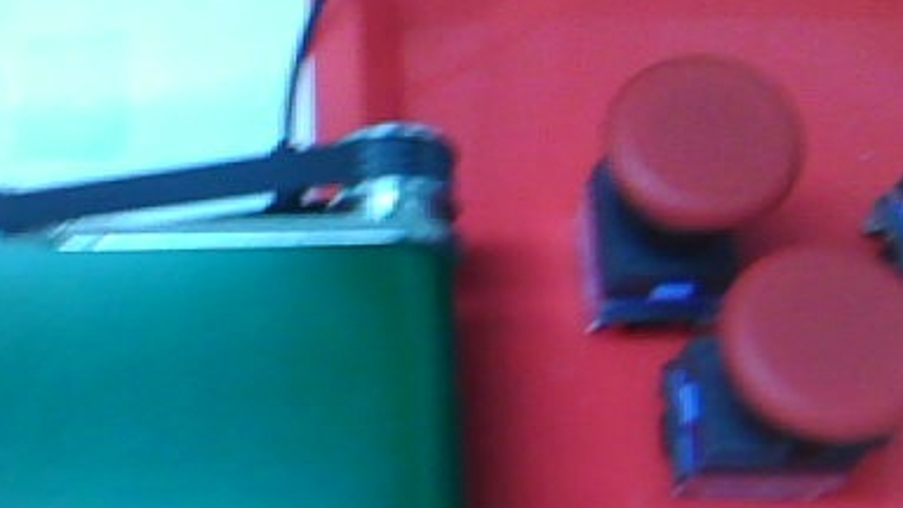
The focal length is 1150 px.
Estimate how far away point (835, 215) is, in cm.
30.1
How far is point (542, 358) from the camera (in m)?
0.291
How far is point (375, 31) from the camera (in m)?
0.308
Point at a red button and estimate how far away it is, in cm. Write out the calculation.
Pixel: (828, 337)
Edges: (827, 248), (827, 443)
Apparent span = 443 - 248 = 195 px
Physical span ≈ 3.6 cm
Depth = focal length · physical span / apparent span = 1150 · 3.6 / 195 = 21.2 cm
